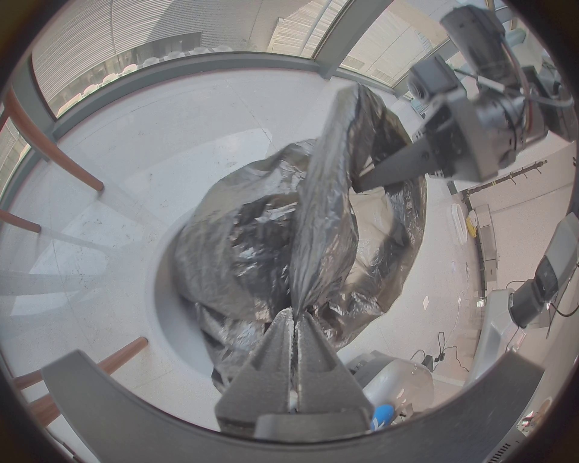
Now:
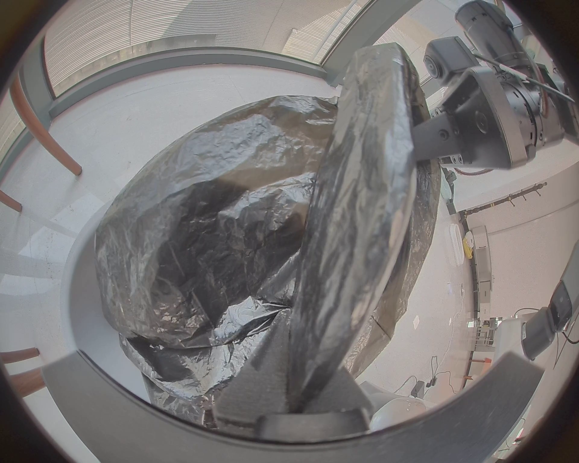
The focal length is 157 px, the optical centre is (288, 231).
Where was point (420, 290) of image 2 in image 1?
[424, 269]
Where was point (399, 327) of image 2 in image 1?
[405, 307]
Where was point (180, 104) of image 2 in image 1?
[188, 115]
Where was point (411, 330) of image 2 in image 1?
[417, 307]
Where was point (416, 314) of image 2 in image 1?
[421, 292]
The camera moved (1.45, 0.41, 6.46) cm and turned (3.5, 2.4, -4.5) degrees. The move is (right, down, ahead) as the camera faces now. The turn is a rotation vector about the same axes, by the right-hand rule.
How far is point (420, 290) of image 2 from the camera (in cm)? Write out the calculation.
In image 1: (424, 269)
Lens distortion: too large to triangulate
Depth by eye ≈ 64.3 cm
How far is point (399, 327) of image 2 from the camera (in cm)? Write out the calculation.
In image 1: (405, 307)
Lens distortion: too large to triangulate
Depth by eye ≈ 51.5 cm
